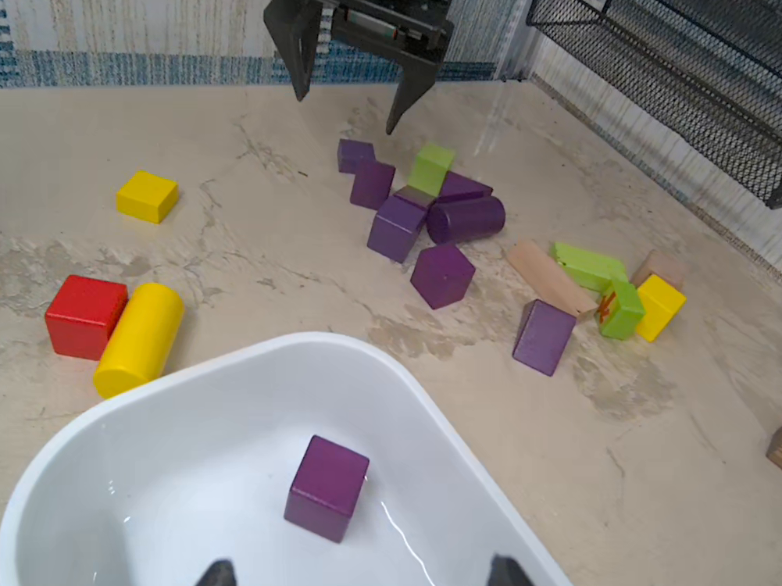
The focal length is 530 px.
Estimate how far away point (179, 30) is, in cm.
54.4
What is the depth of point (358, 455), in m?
0.247
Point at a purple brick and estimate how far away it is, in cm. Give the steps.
Pixel: (333, 469)
Endpoints: (295, 476), (356, 501)
Size in pixels = √((356 − 295)² + (501 − 476)²) = 66 px
True size ≈ 2.9 cm
Distance = focal length × true size ÷ size in pixels = 530 × 2.9 ÷ 66 = 23.3 cm
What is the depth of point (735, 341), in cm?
42.5
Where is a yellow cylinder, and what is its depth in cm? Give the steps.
Pixel: (141, 343)
Endpoints: (112, 332), (167, 357)
Size in pixels = √((167 − 112)² + (357 − 332)²) = 60 px
True size ≈ 2.9 cm
Distance = focal length × true size ÷ size in pixels = 530 × 2.9 ÷ 60 = 25.6 cm
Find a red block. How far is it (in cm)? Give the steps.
Pixel: (88, 304)
Endpoints: (53, 301), (112, 330)
Size in pixels = √((112 − 53)² + (330 − 301)²) = 66 px
True size ≈ 3.4 cm
Distance = focal length × true size ÷ size in pixels = 530 × 3.4 ÷ 66 = 27.3 cm
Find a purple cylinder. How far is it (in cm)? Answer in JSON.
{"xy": [469, 219], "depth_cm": 41.1}
